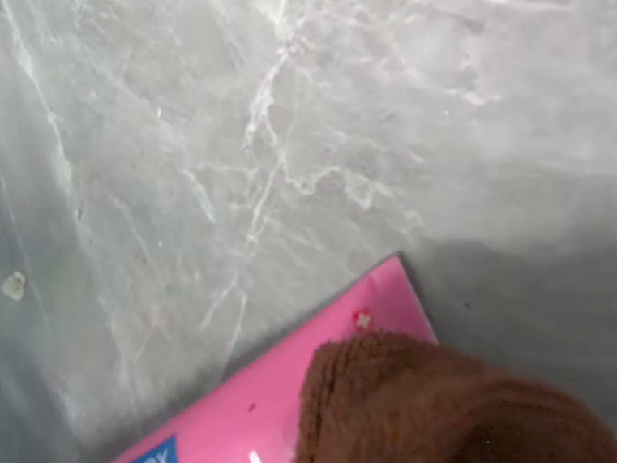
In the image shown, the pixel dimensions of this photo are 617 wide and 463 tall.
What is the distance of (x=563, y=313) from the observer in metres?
0.09

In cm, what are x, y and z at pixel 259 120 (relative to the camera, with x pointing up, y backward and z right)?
(2.5, -12.7, -1.1)

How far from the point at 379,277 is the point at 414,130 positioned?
0.03 m

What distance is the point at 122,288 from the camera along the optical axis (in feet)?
0.51

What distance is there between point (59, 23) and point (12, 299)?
0.274 feet

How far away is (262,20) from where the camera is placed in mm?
127

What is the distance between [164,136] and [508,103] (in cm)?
8.9

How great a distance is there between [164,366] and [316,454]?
7.4cm

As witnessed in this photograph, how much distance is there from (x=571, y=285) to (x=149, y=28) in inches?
4.76

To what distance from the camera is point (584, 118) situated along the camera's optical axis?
0.09m

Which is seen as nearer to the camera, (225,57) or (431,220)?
(431,220)

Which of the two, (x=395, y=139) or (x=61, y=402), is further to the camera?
(x=61, y=402)

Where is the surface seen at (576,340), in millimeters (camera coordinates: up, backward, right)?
(-17, -92, 46)

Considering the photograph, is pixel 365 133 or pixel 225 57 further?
pixel 225 57

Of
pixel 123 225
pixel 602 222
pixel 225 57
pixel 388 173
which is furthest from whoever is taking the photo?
pixel 123 225

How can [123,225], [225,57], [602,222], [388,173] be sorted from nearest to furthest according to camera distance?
1. [602,222]
2. [388,173]
3. [225,57]
4. [123,225]

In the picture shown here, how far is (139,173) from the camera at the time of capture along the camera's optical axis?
150 millimetres

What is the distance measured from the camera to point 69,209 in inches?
6.59

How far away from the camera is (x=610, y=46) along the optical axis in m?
0.09

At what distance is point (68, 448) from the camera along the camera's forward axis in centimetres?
16.7

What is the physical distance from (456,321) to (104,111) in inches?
4.48

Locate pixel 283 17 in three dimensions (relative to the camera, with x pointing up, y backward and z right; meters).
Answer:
(0.047, -0.123, -0.005)

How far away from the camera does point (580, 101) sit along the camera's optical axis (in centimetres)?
9.0
